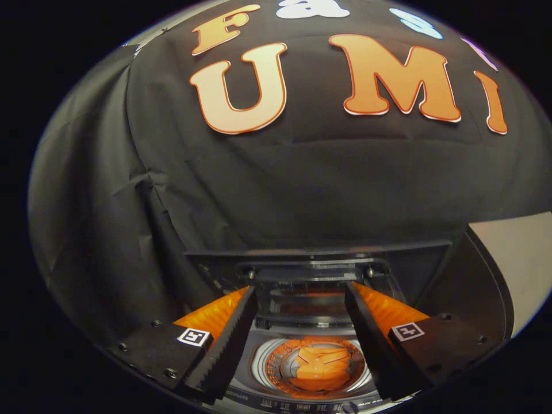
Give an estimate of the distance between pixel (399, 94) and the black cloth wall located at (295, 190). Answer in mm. The distance is about 469 mm.
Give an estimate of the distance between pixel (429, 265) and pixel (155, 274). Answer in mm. The distance is about 826 mm.
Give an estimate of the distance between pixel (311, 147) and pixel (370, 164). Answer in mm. The distance is about 176 mm.
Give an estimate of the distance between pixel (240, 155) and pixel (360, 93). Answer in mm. The distance is about 416 mm.
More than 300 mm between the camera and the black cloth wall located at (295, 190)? Yes
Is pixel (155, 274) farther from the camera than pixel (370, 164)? Yes
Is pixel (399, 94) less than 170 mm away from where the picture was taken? No
